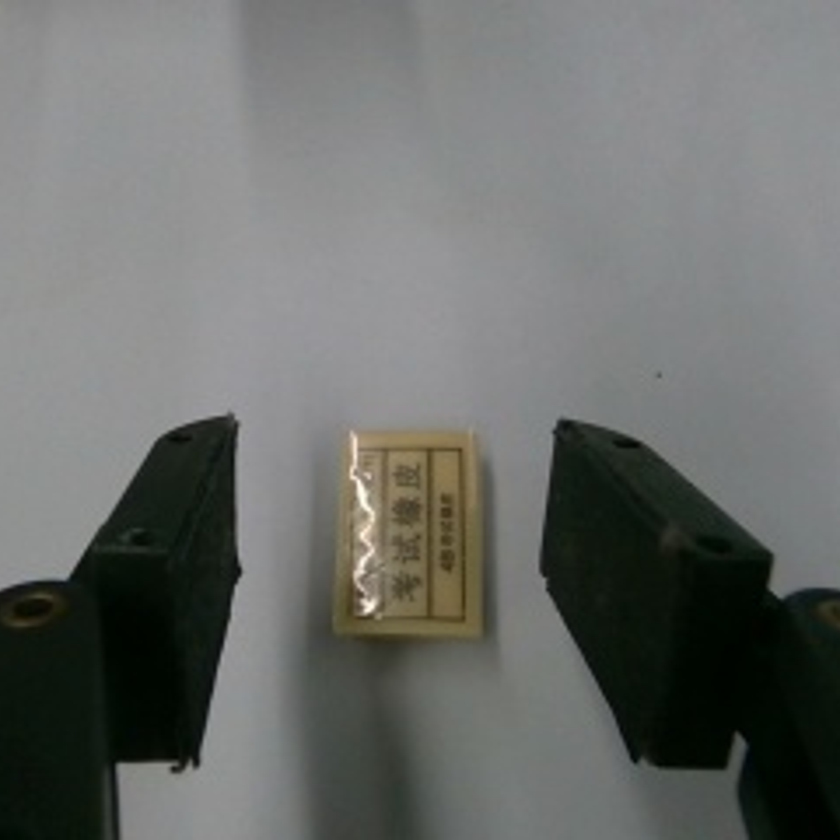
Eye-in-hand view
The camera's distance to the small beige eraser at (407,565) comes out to 5 inches.
